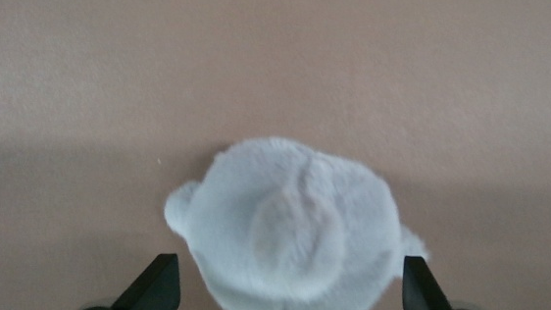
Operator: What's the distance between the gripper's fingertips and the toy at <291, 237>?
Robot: 17 mm
